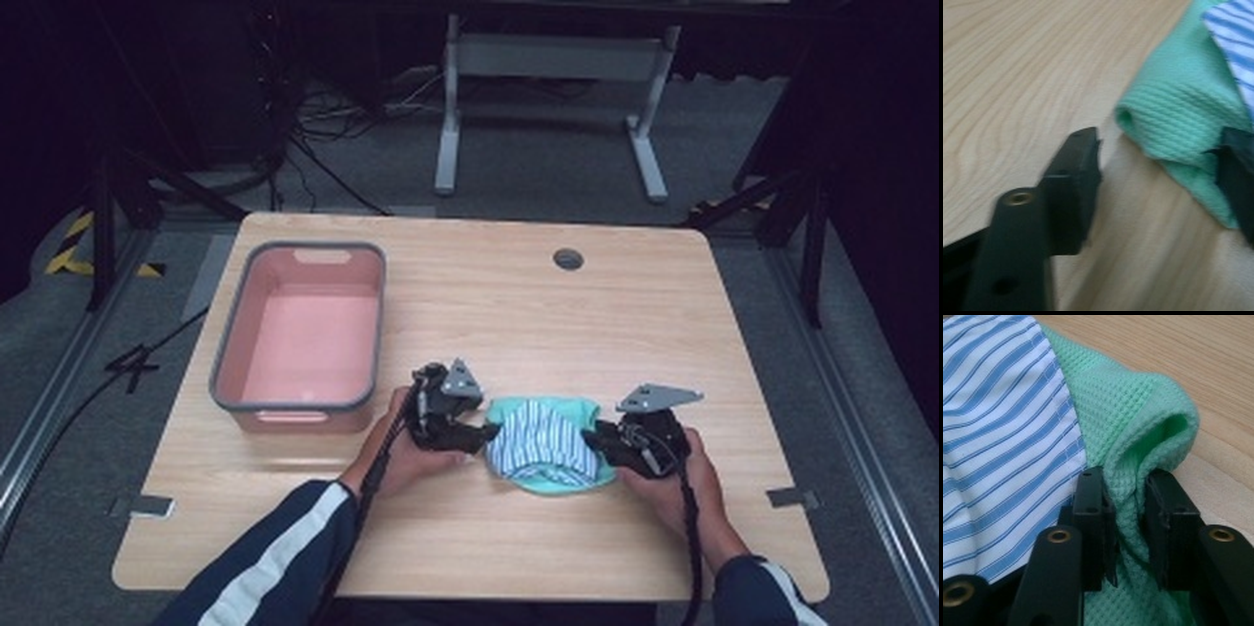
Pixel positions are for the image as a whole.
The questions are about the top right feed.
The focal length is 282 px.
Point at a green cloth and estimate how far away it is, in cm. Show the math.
Location: (1176, 123)
Edges: (1124, 133), (1246, 107)
Span in the image = sqrt((1246 - 1124)**2 + (133 - 107)**2) = 125 px
True span ~ 4.7 cm
Distance = focal length * true span / span in the image = 282 * 4.7 / 125 = 10.6 cm
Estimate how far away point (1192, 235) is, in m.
0.101
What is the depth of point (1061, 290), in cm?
9.1
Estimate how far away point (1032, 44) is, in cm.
14.1
